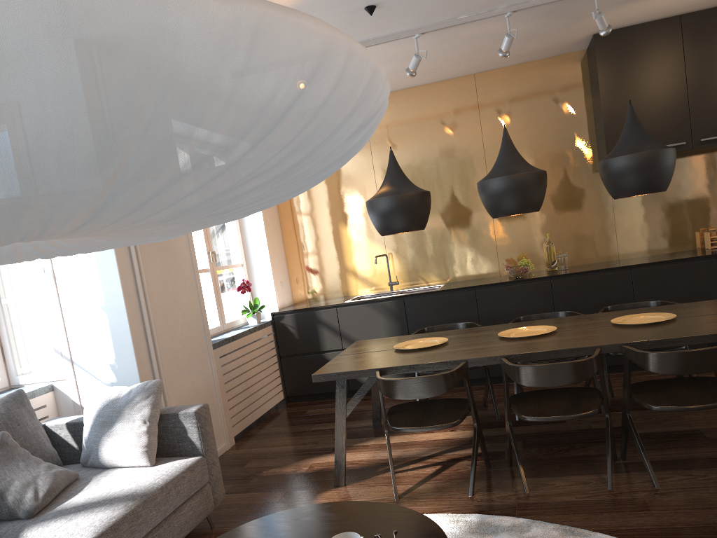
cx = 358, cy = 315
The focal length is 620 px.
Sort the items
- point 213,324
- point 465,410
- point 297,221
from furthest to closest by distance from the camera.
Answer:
point 213,324 → point 297,221 → point 465,410

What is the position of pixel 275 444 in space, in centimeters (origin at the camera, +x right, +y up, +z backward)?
(-63, -97, -467)

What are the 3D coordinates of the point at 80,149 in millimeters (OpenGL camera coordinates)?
(-294, 175, -654)

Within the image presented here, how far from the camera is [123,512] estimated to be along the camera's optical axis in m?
2.64

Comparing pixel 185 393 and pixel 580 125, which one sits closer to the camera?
pixel 185 393

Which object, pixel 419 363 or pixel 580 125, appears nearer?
pixel 419 363

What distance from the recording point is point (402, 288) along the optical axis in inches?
244

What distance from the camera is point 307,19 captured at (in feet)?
2.34

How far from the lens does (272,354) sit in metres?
5.78

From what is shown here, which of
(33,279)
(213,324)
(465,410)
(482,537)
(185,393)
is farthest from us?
(213,324)

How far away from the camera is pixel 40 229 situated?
0.83m

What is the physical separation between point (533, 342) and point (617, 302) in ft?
6.31

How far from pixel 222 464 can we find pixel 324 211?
2.90 meters

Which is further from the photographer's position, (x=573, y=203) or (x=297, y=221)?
(x=297, y=221)

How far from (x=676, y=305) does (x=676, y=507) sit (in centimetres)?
170

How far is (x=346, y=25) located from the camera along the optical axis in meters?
4.02

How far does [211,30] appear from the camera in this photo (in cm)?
62

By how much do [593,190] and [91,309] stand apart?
436 centimetres

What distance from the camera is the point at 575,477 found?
128 inches

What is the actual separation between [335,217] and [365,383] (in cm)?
301

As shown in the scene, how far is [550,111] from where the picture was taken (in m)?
5.65

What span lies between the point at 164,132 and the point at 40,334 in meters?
23.0

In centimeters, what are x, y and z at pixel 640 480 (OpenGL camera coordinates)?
(141, -83, -310)
